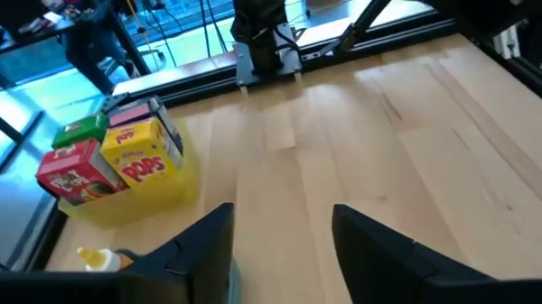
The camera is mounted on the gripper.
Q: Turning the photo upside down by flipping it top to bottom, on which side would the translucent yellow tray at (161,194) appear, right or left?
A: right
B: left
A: B
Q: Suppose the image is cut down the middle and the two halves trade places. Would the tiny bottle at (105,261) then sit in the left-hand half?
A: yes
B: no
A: B
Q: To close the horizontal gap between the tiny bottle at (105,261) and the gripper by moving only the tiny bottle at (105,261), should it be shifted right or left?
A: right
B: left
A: A
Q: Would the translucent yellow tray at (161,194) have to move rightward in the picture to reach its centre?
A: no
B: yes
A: B
